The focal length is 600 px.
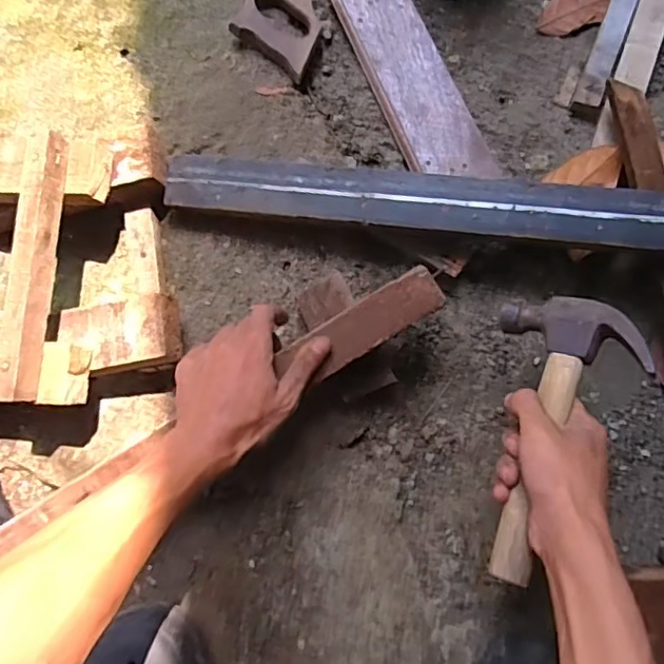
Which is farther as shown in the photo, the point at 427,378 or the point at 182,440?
the point at 427,378

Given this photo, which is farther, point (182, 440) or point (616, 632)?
point (182, 440)

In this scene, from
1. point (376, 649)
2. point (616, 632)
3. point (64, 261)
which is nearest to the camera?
point (616, 632)

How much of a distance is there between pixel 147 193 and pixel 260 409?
0.953 ft

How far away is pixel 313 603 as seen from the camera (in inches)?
22.98

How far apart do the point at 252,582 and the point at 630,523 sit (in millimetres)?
359

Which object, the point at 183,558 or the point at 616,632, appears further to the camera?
the point at 183,558

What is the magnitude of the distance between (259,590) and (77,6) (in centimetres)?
67.5

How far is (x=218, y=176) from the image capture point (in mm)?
596

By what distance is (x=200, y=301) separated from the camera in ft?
2.060

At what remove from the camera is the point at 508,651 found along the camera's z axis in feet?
1.702

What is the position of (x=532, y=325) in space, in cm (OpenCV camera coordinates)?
(16.4, -0.6, 48.1)

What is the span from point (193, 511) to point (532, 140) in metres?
0.525

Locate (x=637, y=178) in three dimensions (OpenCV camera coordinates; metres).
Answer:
(0.295, -0.148, 0.549)

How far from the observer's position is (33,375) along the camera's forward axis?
0.526m

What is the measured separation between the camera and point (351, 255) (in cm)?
62.2

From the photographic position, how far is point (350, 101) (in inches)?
25.92

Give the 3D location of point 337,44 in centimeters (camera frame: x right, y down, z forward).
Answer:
(0.7, -33.9, 67.3)

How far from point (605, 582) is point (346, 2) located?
2.025ft

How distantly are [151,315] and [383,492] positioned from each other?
276 mm

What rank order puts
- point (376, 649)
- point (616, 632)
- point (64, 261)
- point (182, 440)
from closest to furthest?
1. point (616, 632)
2. point (182, 440)
3. point (376, 649)
4. point (64, 261)

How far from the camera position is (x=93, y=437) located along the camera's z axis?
24.23 inches

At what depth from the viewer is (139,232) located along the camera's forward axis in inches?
24.33
